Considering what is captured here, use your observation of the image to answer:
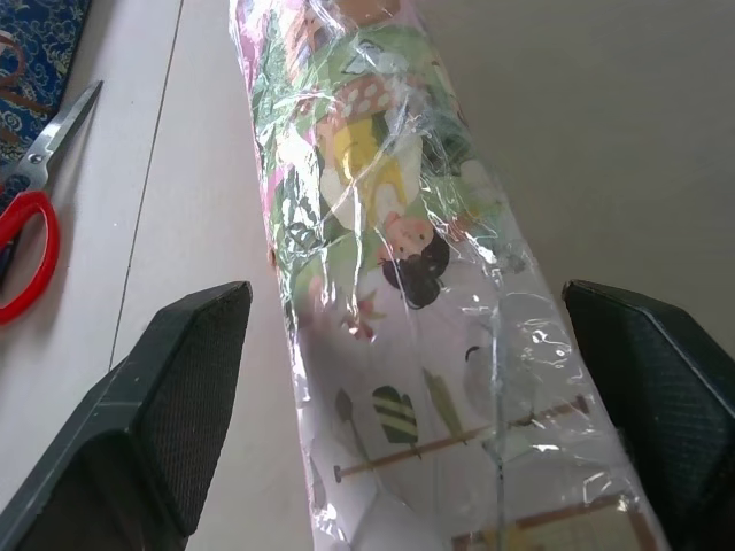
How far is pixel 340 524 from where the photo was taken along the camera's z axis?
0.077 meters

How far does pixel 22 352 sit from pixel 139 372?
20.9 centimetres

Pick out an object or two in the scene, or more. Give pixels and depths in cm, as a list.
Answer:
- wrapper [402,299]: 7.9 cm

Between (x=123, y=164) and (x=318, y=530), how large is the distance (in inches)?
8.73

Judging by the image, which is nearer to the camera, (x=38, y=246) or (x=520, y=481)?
(x=520, y=481)

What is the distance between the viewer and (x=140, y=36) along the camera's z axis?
0.886 feet

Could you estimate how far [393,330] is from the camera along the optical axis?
7.9 centimetres

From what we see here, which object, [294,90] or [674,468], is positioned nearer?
[674,468]

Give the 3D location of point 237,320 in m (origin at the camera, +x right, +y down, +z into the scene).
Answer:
(-0.028, 0.009, 0.096)

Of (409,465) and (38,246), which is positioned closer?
(409,465)

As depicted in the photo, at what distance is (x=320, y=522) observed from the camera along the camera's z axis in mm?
80

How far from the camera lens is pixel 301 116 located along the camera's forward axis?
108 millimetres

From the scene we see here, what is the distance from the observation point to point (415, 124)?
0.090 meters

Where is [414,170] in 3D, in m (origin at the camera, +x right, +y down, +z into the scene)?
(0.009, -0.020, 0.086)

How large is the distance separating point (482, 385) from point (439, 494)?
1.8cm

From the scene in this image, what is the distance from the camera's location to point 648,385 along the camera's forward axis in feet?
0.233

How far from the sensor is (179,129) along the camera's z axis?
0.740ft

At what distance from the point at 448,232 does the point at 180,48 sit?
0.784 feet
